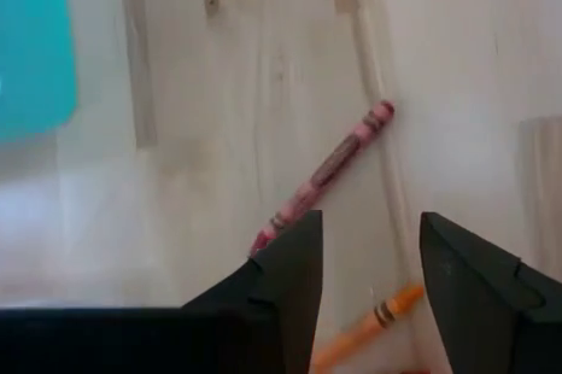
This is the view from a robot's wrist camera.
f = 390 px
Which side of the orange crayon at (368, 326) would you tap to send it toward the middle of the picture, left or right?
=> Right.
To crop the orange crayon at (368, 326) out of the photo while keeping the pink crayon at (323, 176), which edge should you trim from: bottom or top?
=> Bottom.
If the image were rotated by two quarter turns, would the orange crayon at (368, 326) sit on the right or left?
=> Left.
